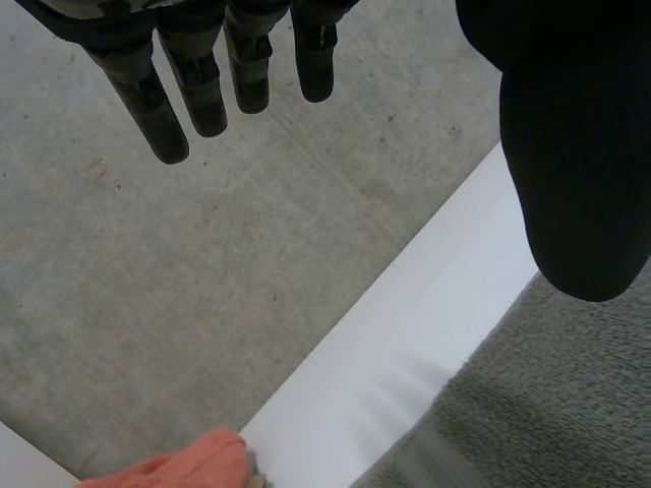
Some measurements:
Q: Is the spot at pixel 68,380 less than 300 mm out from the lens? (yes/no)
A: No
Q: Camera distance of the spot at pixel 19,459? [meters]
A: Roughly 0.490 m from the viewpoint.
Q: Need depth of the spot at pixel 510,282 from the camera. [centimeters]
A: It's roughly 35.9 cm from the lens.
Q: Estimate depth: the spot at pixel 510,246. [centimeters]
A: It's about 40.4 cm away.
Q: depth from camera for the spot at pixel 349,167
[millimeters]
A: 648 mm from the camera.
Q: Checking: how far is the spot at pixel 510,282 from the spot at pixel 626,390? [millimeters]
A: I'd say 156 mm.
